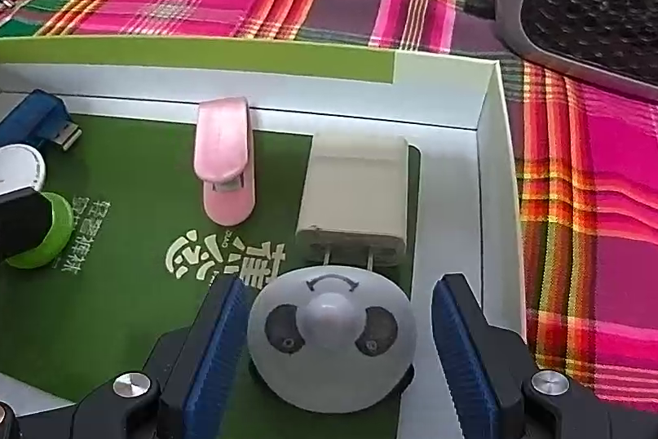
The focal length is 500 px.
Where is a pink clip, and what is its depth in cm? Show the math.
Location: (223, 139)
Edges: (194, 164), (252, 160)
Size in the image = √((252 − 194)² + (164 − 160)²) = 58 px
Physical size ≈ 1.9 cm
Distance = focal length × physical size ÷ size in the image = 500 × 1.9 ÷ 58 = 16.4 cm
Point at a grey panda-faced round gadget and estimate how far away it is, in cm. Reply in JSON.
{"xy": [331, 334], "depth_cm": 12.1}
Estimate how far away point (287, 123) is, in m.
0.197
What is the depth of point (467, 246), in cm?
16.1
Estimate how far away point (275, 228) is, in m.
0.166
